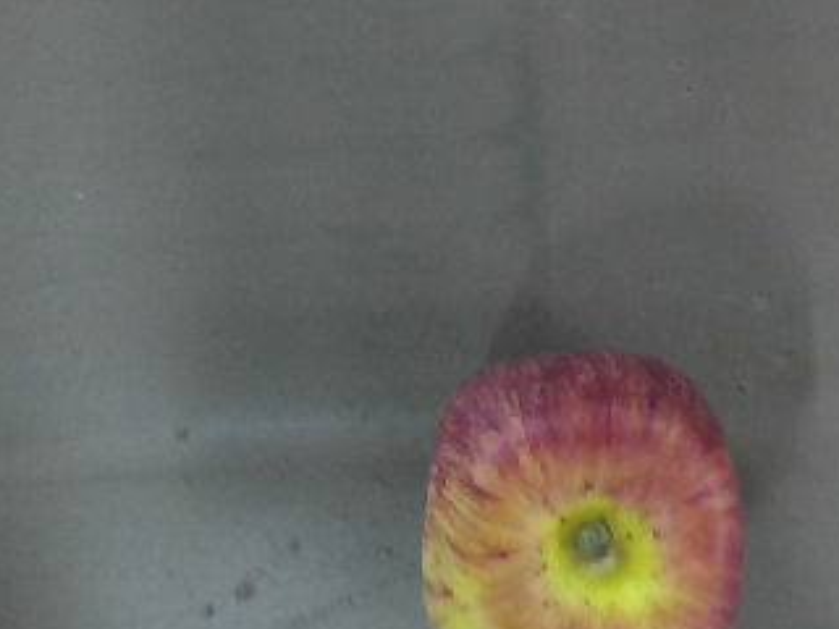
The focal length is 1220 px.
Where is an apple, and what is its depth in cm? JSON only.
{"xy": [585, 525], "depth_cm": 22.4}
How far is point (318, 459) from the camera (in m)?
0.286
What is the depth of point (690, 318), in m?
0.281
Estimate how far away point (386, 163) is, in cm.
28.1
